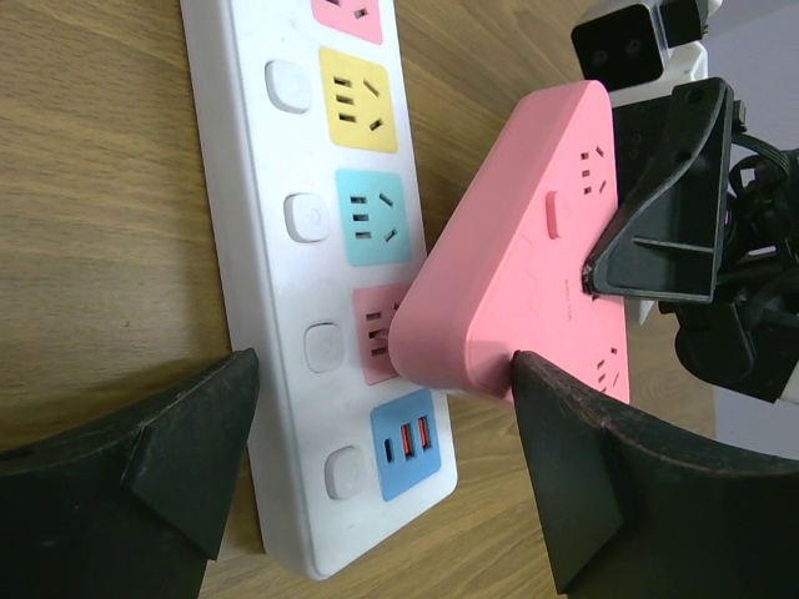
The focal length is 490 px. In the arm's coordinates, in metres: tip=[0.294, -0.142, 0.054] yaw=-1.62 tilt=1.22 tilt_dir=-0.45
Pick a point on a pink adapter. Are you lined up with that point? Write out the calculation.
Pink adapter: at (495, 292)
Spot straight below the gripper: (383, 359)
Error right in the image ≈ 0.017 m
Error up in the image ≈ 0.019 m
Image right, in the arm's axes = (cos(yaw), sin(yaw)) = (cos(-1.62), sin(-1.62)) = (-0.049, -0.999)
Image up, in the arm's axes = (-sin(yaw), cos(yaw)) = (0.999, -0.049)
Move = error right × image right + error up × image up = 0.017 × (-0.049, -0.999) + 0.019 × (0.999, -0.049) = (0.018, -0.018) m
Target = tip + move = (0.294, -0.142) + (0.018, -0.018) = (0.312, -0.160) m
Length of the move = √(0.018² + (-0.018)²) = 0.025 m
Lined up (within 0.02 m)? 0.025 ≥ 0.02, so no
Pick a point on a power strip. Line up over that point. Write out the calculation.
Power strip: at (297, 77)
Spot straight below the gripper: (383, 359)
Error right in the image ≈ -0.025 m
Error up in the image ≈ 0.089 m
Image right, in the arm's axes = (cos(yaw), sin(yaw)) = (cos(-1.62), sin(-1.62)) = (-0.049, -0.999)
Image up, in the arm's axes = (-sin(yaw), cos(yaw)) = (0.999, -0.049)
Move = error right × image right + error up × image up = -0.025 × (-0.049, -0.999) + 0.089 × (0.999, -0.049) = (0.090, 0.021) m
Target = tip + move = (0.294, -0.142) + (0.090, 0.021) = (0.384, -0.121) m
Length of the move = √(0.090² + 0.021²) = 0.092 m
Lined up before the move (within 0.02 m)? 0.092 ≥ 0.02, so no
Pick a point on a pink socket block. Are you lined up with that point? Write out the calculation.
Pink socket block: at (356, 18)
Spot straight below the gripper: (383, 359)
Error right in the image ≈ -0.001 m
Error up in the image ≈ 0.125 m
Image right, in the arm's axes = (cos(yaw), sin(yaw)) = (cos(-1.62), sin(-1.62)) = (-0.049, -0.999)
Image up, in the arm's axes = (-sin(yaw), cos(yaw)) = (0.999, -0.049)
Move = error right × image right + error up × image up = -0.001 × (-0.049, -0.999) + 0.125 × (0.999, -0.049) = (0.125, -0.005) m
Target = tip + move = (0.294, -0.142) + (0.125, -0.005) = (0.419, -0.147) m
Length of the move = √(0.125² + (-0.005)²) = 0.125 m
Lined up (within 0.02 m)? 0.125 ≥ 0.02, so no
